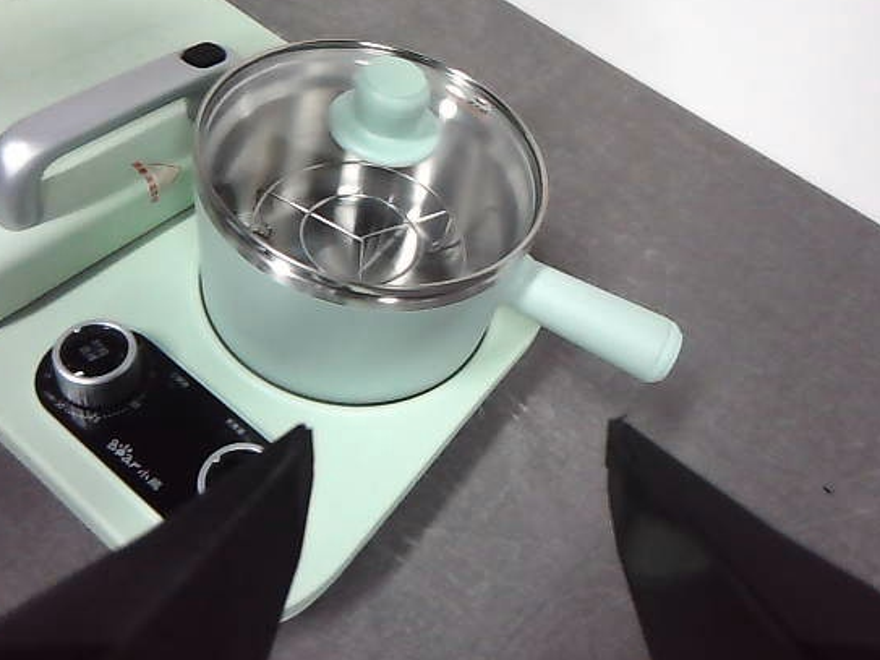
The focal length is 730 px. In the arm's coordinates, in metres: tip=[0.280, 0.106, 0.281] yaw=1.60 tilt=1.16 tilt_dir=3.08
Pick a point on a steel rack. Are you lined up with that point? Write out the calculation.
Steel rack: pixel (357, 232)
Going straight down, the gripper lands: below the picture
Error right in the picture ≈ -0.022 m
Error up in the picture ≈ 0.214 m
Picture right, in the arm's axes = (cos(yaw), sin(yaw)) = (cos(1.60), sin(1.60)) = (-0.029, 1.000)
Picture up, in the arm's axes = (-sin(yaw), cos(yaw)) = (-1.000, -0.029)
Move = error right * picture right + error up * picture up = -0.022 * (-0.029, 1.000) + 0.214 * (-1.000, -0.029) = (-0.213, -0.028) m
Target = tip + move = (0.280, 0.106) + (-0.213, -0.028) = (0.067, 0.078) m
Distance to move = sqrt((-0.213)^2 + (-0.028)^2) = 0.215 m
Lined up (within 0.02 m)? 0.215 >= 0.02, so no
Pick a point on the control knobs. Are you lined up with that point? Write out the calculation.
Control knobs: pixel (94, 359)
Going straight down, the gripper lands: below the picture
Error right in the picture ≈ -0.120 m
Error up in the picture ≈ 0.124 m
Picture right, in the arm's axes = (cos(yaw), sin(yaw)) = (cos(1.60), sin(1.60)) = (-0.029, 1.000)
Picture up, in the arm's axes = (-sin(yaw), cos(yaw)) = (-1.000, -0.029)
Move = error right * picture right + error up * picture up = -0.120 * (-0.029, 1.000) + 0.124 * (-1.000, -0.029) = (-0.121, -0.124) m
Target = tip + move = (0.280, 0.106) + (-0.121, -0.124) = (0.159, -0.018) m
Distance to move = sqrt((-0.121)^2 + (-0.124)^2) = 0.173 m
Lined up (within 0.02 m)? 0.173 >= 0.02, so no
